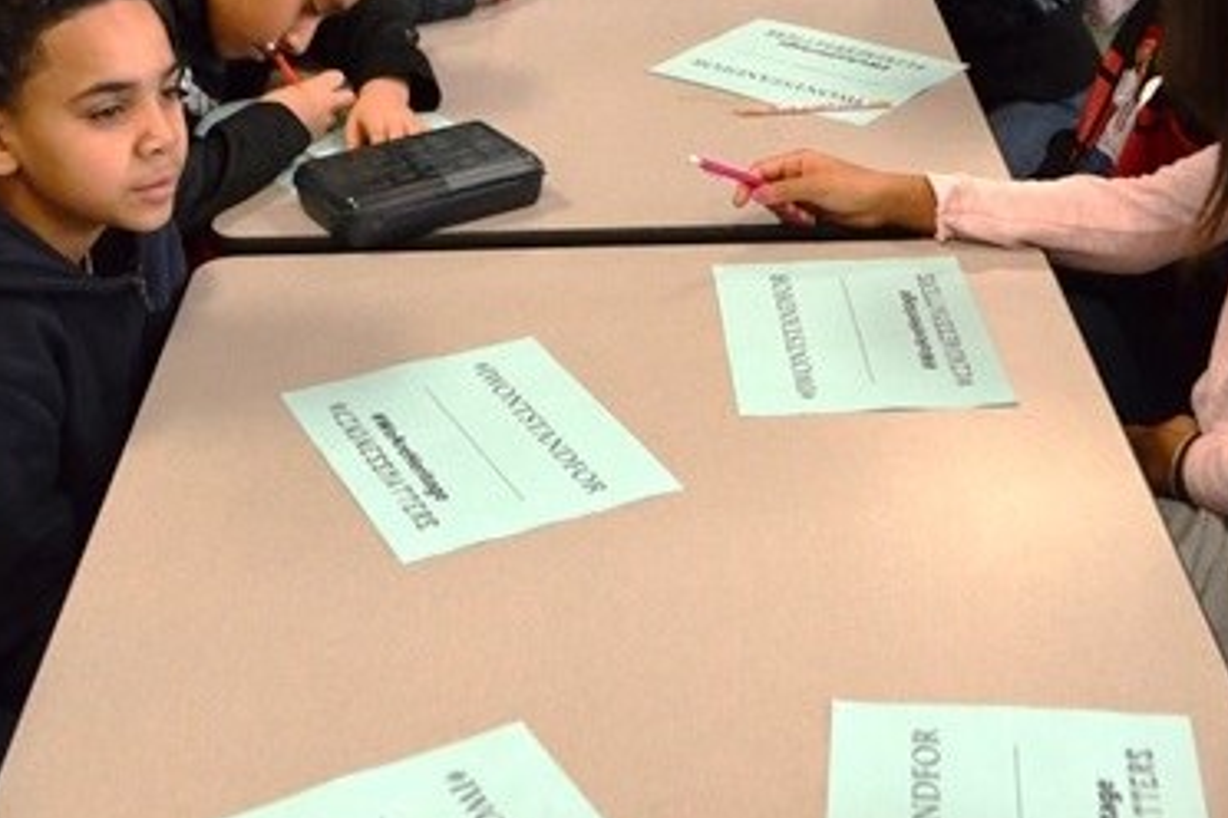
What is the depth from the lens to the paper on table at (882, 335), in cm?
139.2
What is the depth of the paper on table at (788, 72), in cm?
188.6
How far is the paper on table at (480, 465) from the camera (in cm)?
126.4
